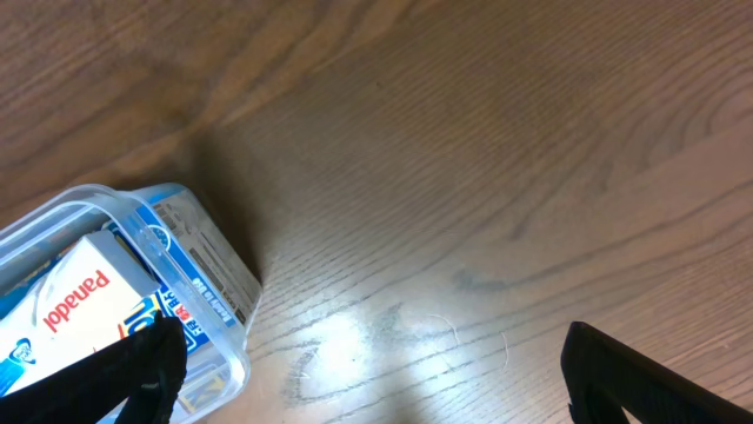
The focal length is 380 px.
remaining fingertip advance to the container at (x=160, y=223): 10.9cm
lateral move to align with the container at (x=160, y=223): Left: 11.4cm
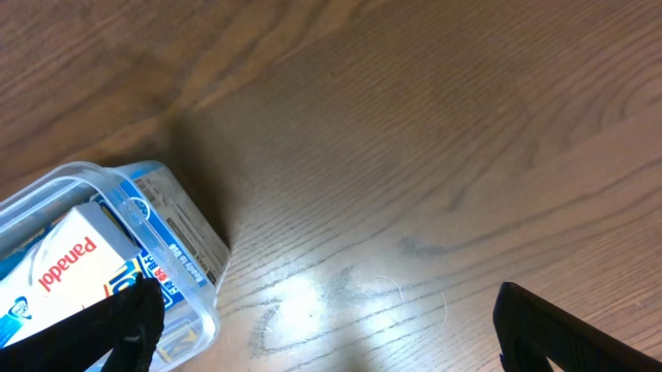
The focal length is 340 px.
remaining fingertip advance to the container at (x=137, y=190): 11.0cm
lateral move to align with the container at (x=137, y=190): Left: 11.6cm
